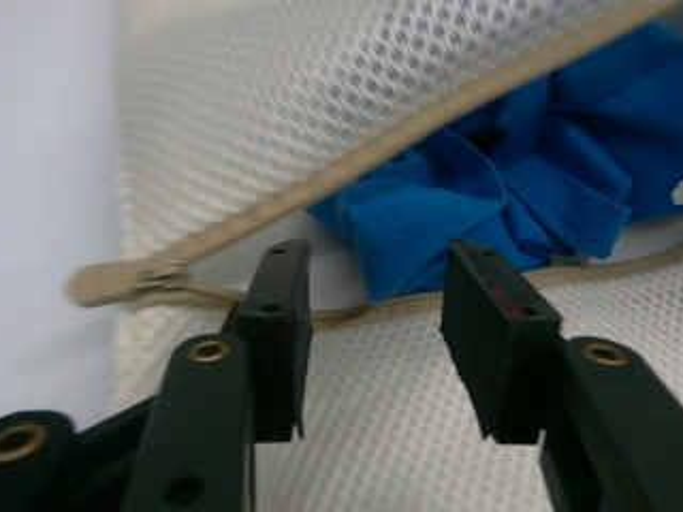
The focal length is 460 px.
**From where the camera stands, is point (x=167, y=212) or point (x=295, y=278) closer? Answer in a sentence.**
It's point (x=295, y=278).

**distance camera point (x=570, y=203)
Tell me briefly.**
0.172m, roughly.

**If I'm looking through this camera, how far away is point (x=16, y=94)? Answer in a sentence.**
It's roughly 0.211m from the lens.

**Who's farther from the camera here, point (x=509, y=464) or point (x=611, y=122)? Answer in a sentence.**
It would be point (x=611, y=122).

**I want to know how far point (x=496, y=408) is from the camera. Tell me briefly.**
Close to 0.078m.

**Any idea how far point (x=295, y=278) is from point (x=509, y=464)? Tell me briefly.**
Roughly 0.083m in a straight line.

**If you measured straight from point (x=611, y=122) to point (x=496, y=408) with a ruler, what would you get? Tell me briefly.**
Just about 0.136m.

